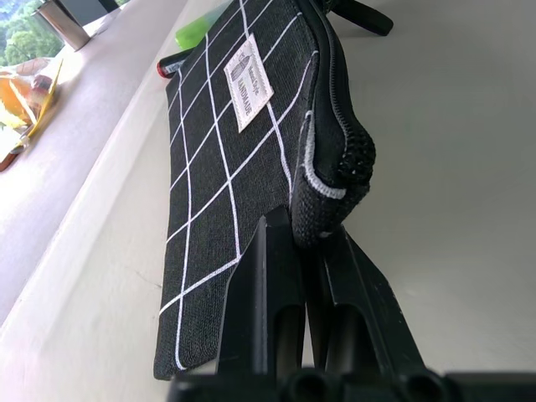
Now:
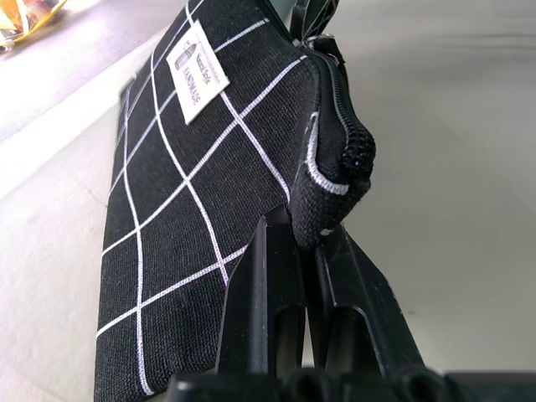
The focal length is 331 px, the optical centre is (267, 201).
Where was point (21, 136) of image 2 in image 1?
[61, 233]
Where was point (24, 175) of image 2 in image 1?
[75, 275]
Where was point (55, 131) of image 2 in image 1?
[88, 217]
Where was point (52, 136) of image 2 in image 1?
[87, 222]
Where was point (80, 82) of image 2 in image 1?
[95, 154]
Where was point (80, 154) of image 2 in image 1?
[118, 234]
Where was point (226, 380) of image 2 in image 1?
on the gripper
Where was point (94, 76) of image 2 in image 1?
[105, 143]
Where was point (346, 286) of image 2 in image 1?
on the gripper
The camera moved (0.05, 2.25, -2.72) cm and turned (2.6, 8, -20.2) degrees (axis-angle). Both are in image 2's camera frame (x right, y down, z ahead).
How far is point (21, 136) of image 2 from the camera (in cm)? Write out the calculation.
In image 1: (61, 233)
Lens distortion: small
With the camera's turn undone = (61, 233) rotated by (-2.6, -8, 20.2) degrees = (-10, 162)
Shift in x = -10 - 21 = -31 px
Pixels from centre = -10 - 267 = -277 px
Depth = (focal length * move right - pixels from centre * move ahead) / shift = (331 * 0.05 - (-277) * (-2.72)) / (-31) = (16.55 - 753.44) / (-31) = -736.89 / (-31) = 23.8 cm
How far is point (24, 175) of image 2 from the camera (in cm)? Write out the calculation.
In image 1: (75, 275)
Lens distortion: small
With the camera's turn undone = (75, 275) rotated by (-2.6, -8, 20.2) degrees = (-12, 211)
Shift in x = -12 - 24 = -36 px
Pixels from centre = -12 - 267 = -279 px
Depth = (focal length * move right - pixels from centre * move ahead) / shift = (331 * 0.05 - (-279) * (-2.72)) / (-36) = (16.55 - 758.88) / (-36) = -742.33 / (-36) = 20.6 cm
